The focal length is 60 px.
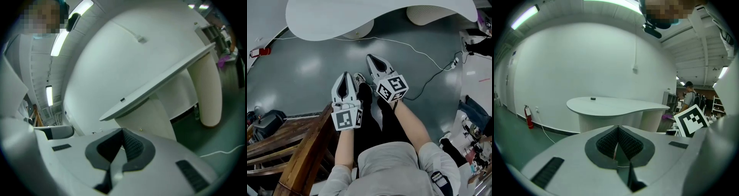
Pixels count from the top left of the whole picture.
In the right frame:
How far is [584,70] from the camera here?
71.3 cm

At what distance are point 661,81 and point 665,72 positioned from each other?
0.34m

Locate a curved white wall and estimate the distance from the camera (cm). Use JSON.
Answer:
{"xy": [570, 69], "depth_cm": 64.5}

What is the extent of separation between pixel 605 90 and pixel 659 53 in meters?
1.64

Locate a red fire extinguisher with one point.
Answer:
(529, 117)

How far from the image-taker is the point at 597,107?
326 millimetres

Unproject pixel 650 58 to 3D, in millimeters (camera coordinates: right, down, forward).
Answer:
(701, -848, 985)

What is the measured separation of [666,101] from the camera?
1169 mm

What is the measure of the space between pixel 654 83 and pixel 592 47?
1352 millimetres

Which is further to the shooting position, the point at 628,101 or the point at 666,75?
the point at 666,75

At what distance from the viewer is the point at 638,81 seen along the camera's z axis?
981 mm

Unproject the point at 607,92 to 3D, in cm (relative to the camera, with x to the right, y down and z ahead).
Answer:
(-14.7, -8.0, 85.3)

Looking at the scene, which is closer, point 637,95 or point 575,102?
point 575,102

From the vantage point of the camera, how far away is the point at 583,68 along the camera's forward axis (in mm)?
703

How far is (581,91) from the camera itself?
743mm

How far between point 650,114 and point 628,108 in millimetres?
454

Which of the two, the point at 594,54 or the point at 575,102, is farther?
the point at 594,54

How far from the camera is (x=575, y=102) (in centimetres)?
35.9

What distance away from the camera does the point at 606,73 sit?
810mm
